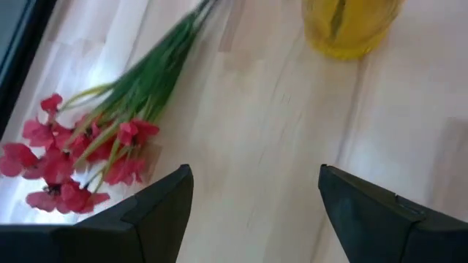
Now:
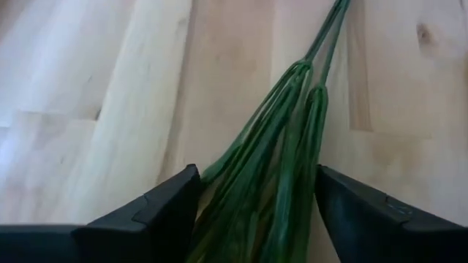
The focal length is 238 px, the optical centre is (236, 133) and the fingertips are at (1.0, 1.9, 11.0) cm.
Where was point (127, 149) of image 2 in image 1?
[114, 57]
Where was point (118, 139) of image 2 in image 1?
[112, 53]
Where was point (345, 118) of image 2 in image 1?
[216, 44]
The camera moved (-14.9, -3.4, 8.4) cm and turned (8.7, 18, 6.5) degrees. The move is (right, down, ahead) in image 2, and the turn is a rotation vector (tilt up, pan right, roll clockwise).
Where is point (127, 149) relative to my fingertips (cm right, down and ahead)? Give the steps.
In image 1: (114, 57)
Lens distortion: small
Corrected for the turn = (114, 57) rotated by (-8.7, -18, -6.5) degrees = (-4, 103)
Parallax in x = -4 - 127 = -131 px
Pixels from centre = -4 - 236 = -240 px
Depth = (focal length * move right - pixels from centre * move ahead) / parallax = (238 * (-14.9) - (-240) * 8.4) / (-131) = (-3546.2 - (-2016)) / (-131) = -1530.2 / (-131) = 11.7 cm
Right of the camera = (x - centre x) * depth / focal length = (127 - 236) * 11.7 / 238 = -5.4 cm
Down from the camera = (y - centre y) * depth / focal length = (149 - 133) * 11.7 / 238 = 0.8 cm
Offset = (right, down, depth) - fingertips = (-5.4, 0.8, 11.7) - (1.0, 1.9, 11.0) = (-6.4, -1.1, 0.7) cm
Is that point where the fingertips would close? no
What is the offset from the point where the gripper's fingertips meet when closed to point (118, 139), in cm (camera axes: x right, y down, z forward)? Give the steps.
In image 1: (112, 53)
Lens distortion: small
Corrected for the turn = (112, 53) rotated by (-8.7, -18, -6.5) degrees = (-7, 99)
Parallax in x = -7 - 118 = -125 px
Pixels from centre = -7 - 236 = -243 px
Depth = (focal length * move right - pixels from centre * move ahead) / parallax = (238 * (-14.9) - (-243) * 8.4) / (-125) = (-3546.2 - (-2041.2)) / (-125) = -1505 / (-125) = 12.0 cm
Right of the camera = (x - centre x) * depth / focal length = (118 - 236) * 12.0 / 238 = -5.9 cm
Down from the camera = (y - centre y) * depth / focal length = (139 - 133) * 12.0 / 238 = 0.3 cm
Offset = (right, down, depth) - fingertips = (-5.9, 0.3, 12.0) - (1.0, 1.9, 11.0) = (-6.9, -1.6, 1.0) cm
Is that point where the fingertips would close? no
